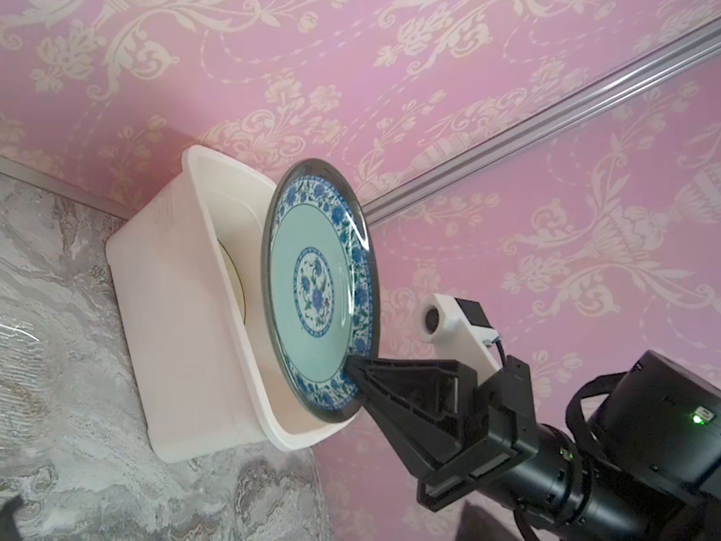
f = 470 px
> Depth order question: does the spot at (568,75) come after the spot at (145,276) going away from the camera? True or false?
true
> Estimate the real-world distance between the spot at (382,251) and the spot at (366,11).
46.3 centimeters
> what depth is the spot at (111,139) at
51.8 centimeters
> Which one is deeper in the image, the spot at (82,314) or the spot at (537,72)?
the spot at (537,72)
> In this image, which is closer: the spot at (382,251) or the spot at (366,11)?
the spot at (366,11)
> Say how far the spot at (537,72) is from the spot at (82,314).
68.9 centimeters
